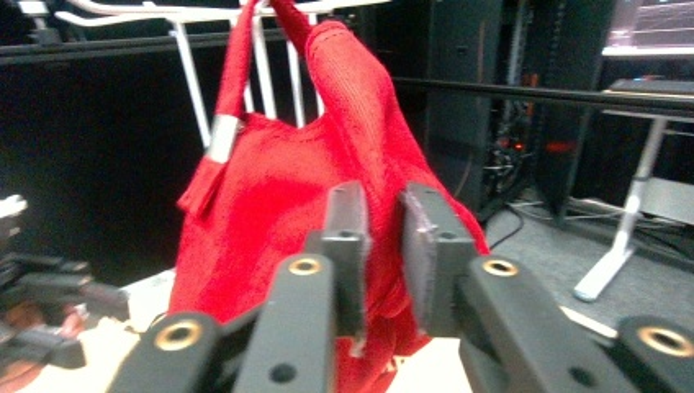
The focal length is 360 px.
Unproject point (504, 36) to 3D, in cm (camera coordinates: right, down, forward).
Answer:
(80.1, -80.5, 178.6)

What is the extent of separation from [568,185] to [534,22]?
84.9 centimetres

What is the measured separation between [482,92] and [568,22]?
78.5 cm

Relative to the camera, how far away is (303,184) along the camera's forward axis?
0.132 meters

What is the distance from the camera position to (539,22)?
5.724 feet

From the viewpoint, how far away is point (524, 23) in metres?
1.771

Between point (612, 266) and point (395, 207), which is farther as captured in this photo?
point (612, 266)

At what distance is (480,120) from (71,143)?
4.844 ft

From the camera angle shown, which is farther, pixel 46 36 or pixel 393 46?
pixel 393 46

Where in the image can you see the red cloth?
[270,246]

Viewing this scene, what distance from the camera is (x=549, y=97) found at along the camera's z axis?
3.318 feet

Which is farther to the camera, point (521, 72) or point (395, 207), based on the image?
point (521, 72)

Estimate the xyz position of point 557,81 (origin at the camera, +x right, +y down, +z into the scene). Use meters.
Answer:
(1.000, -0.545, 1.675)

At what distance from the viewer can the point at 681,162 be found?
58.60 inches

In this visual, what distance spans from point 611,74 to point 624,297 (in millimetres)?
858

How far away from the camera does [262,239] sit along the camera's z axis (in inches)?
5.36

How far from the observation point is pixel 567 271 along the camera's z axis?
1499 millimetres

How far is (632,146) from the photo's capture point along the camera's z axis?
1700mm
